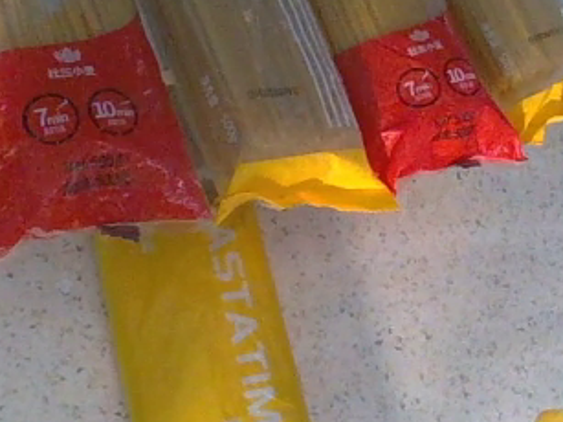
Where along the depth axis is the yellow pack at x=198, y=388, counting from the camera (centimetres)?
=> About 32.0 cm.
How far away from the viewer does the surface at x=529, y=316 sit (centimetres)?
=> About 44.1 cm.
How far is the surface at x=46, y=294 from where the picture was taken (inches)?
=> About 13.2 in.
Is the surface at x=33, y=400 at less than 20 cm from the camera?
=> No.
